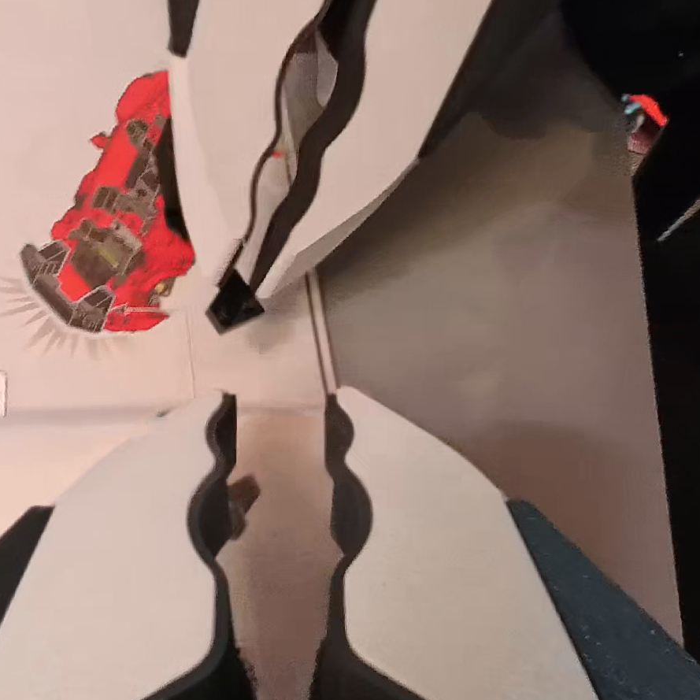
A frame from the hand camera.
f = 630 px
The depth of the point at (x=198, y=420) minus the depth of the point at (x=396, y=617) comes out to 3.9 cm.
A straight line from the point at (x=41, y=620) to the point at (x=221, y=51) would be 12.4 cm long.
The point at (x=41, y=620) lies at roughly 6.9 cm from the camera.
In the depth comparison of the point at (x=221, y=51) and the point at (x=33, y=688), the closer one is the point at (x=33, y=688).
